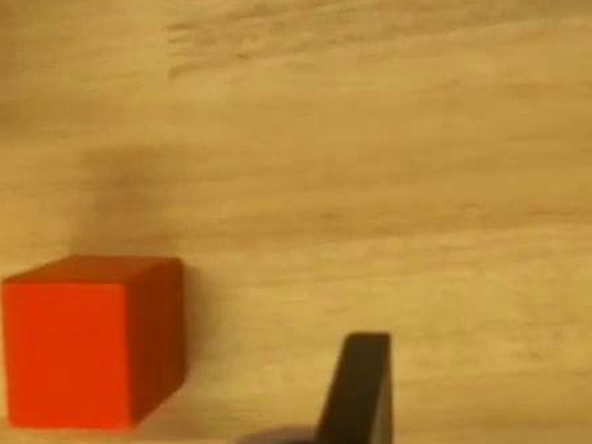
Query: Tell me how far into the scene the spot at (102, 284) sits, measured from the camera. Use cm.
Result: 21.3 cm
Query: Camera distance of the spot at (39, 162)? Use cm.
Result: 24.8 cm
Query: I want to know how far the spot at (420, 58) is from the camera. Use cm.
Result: 22.4 cm
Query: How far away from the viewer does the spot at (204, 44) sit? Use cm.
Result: 23.5 cm
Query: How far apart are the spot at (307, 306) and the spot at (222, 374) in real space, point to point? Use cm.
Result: 2.8 cm
